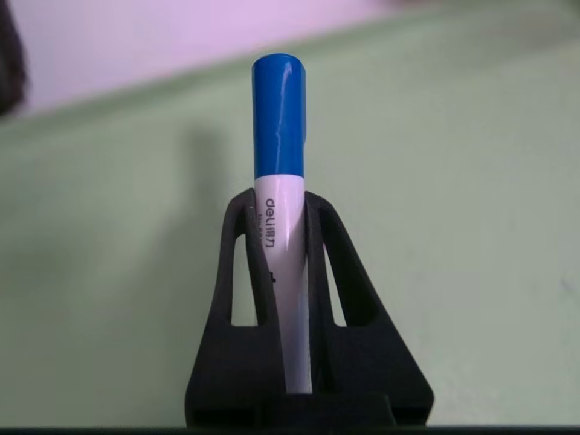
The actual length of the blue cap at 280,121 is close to 3.7 cm.
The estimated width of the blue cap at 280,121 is 1.6 cm.
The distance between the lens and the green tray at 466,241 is 17.2 cm.
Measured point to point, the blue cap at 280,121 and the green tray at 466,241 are 11.0 cm apart.
